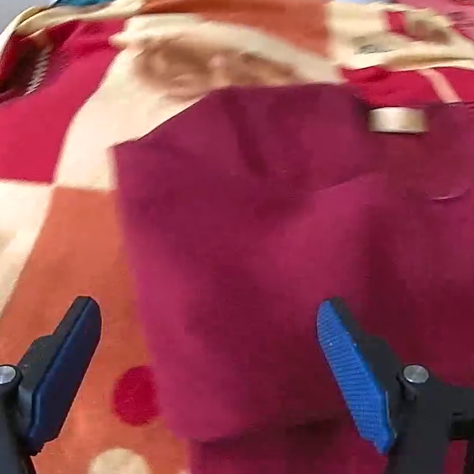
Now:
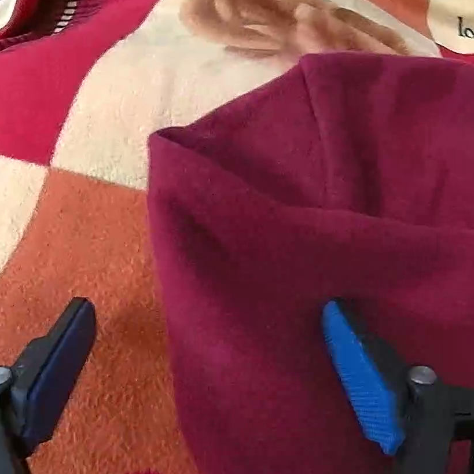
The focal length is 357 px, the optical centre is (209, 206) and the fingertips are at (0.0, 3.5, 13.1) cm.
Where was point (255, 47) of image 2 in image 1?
[183, 93]
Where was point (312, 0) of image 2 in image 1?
[225, 50]
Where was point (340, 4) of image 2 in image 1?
[249, 48]
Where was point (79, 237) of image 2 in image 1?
[83, 243]
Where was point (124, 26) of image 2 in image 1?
[90, 83]
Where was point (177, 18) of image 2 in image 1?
[128, 75]
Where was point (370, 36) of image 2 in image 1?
[269, 71]
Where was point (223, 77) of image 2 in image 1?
[160, 118]
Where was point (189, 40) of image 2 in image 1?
[138, 93]
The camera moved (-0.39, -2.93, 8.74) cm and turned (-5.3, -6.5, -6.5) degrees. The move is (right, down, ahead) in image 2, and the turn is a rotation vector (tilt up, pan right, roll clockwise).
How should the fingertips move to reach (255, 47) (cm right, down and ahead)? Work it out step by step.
In image 1: (183, 93)
Lens distortion: too large to triangulate
Depth: about 18.6 cm
Right of the camera: about 2.6 cm
Down from the camera: about -9.0 cm
From the fingertips = (right, down, depth) - fingertips = (2.6, -9.0, 18.6) - (0.0, 3.5, 13.1) = (2.6, -12.5, 5.5) cm
Is that point where the fingertips would close? no
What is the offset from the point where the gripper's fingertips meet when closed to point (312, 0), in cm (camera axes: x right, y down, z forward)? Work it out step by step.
In image 1: (225, 50)
Lens distortion: too large to triangulate
Depth: about 22.0 cm
Right of the camera: about 7.5 cm
Down from the camera: about -15.0 cm
From the fingertips = (right, down, depth) - fingertips = (7.5, -15.0, 22.0) - (0.0, 3.5, 13.1) = (7.5, -18.5, 8.9) cm
Is that point where the fingertips would close? no
